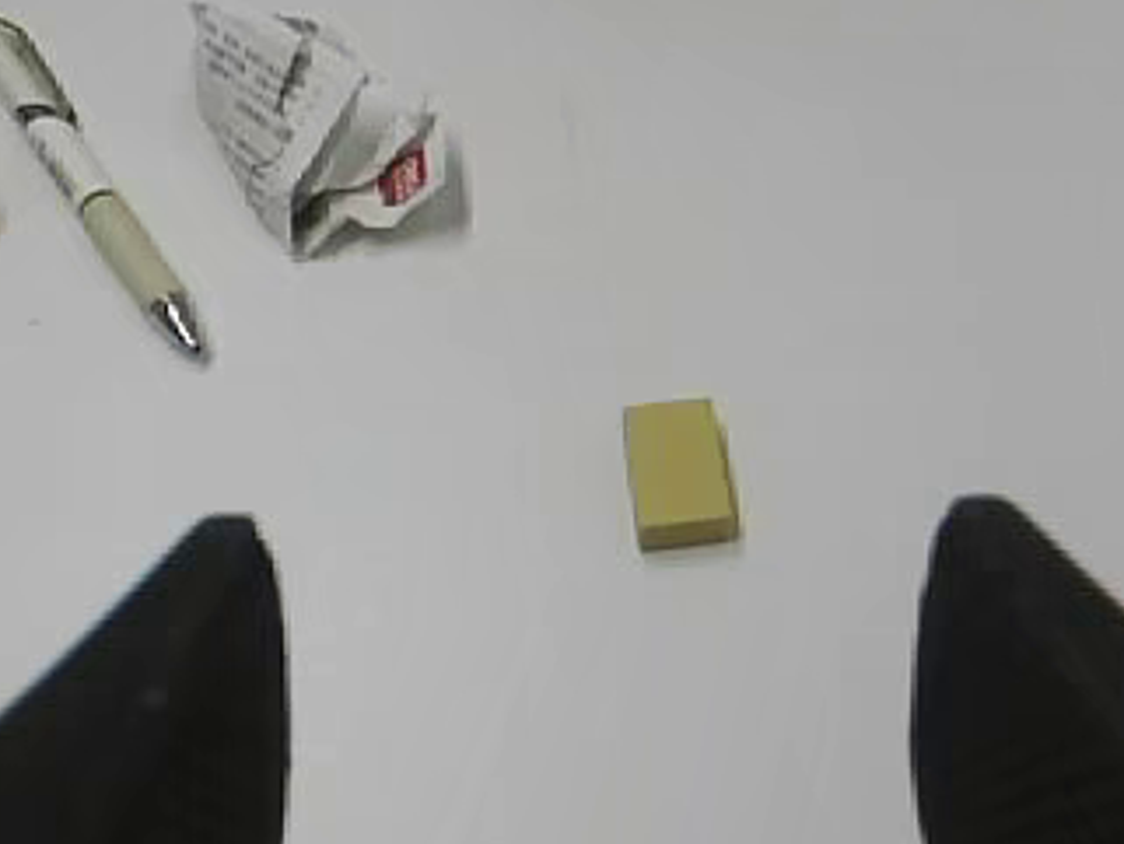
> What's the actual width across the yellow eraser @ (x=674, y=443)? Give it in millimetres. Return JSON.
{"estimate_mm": 21}
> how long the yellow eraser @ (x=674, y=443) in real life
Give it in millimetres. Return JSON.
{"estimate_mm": 32}
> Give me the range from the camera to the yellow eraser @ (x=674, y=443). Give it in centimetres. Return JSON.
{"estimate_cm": 38}
